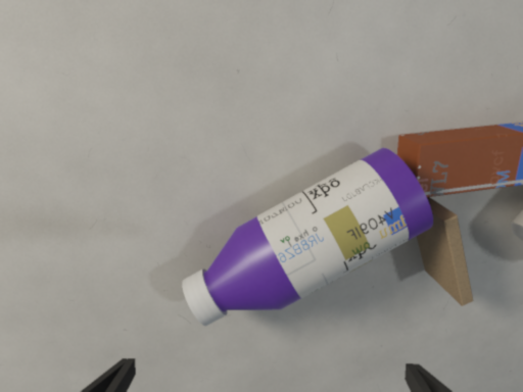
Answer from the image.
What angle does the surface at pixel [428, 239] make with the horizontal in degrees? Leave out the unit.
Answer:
90
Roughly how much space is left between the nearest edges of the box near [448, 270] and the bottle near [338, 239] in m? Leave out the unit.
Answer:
0.01
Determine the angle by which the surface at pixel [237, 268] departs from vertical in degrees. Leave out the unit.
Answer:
38
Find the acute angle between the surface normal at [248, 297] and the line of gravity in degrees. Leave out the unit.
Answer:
27
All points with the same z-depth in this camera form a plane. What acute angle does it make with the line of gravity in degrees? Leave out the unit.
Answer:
65
